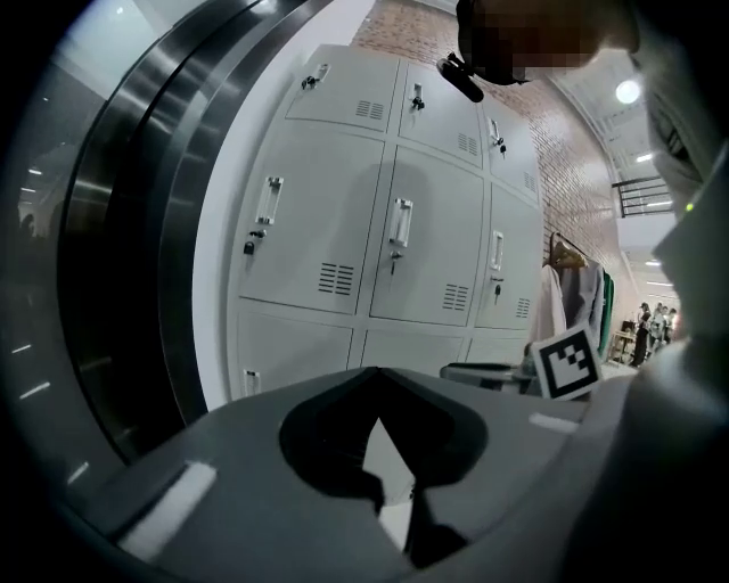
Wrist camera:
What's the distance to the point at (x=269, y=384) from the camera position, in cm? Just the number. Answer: 34.4
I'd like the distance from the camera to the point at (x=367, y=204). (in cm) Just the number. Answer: 34.0
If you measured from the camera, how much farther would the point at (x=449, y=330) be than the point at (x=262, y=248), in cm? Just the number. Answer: 7.5
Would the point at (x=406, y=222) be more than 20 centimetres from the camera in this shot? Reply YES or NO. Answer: YES
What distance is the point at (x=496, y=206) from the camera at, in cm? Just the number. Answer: 37.8
